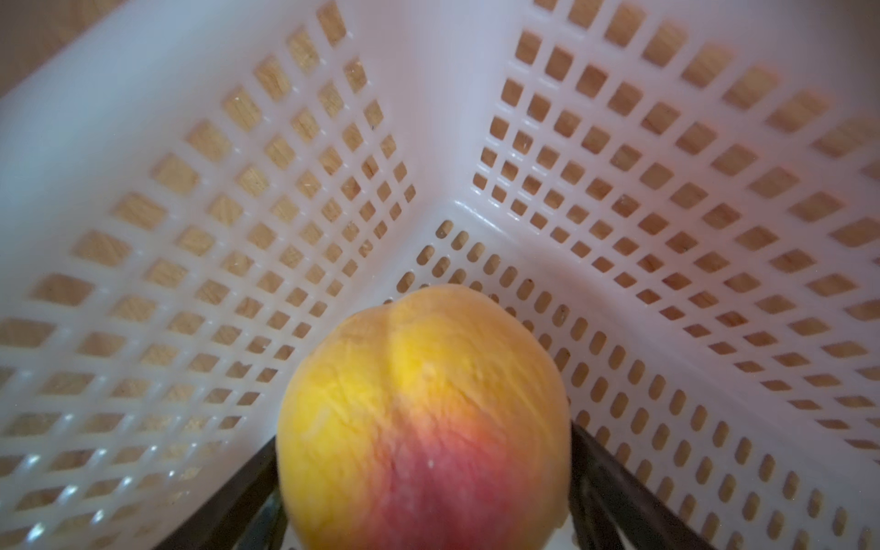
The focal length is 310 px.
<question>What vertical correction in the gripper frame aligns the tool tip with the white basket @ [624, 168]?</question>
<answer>The up/down move of the end effector in its own frame that lines it up with the white basket @ [624, 168] is 0.07 m up.</answer>
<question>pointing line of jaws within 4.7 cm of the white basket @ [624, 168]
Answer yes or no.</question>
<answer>no</answer>
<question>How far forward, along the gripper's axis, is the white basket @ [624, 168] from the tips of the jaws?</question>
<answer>Projected onto the approach axis, the distance from the fingertips to the white basket @ [624, 168] comes to 0.04 m.</answer>
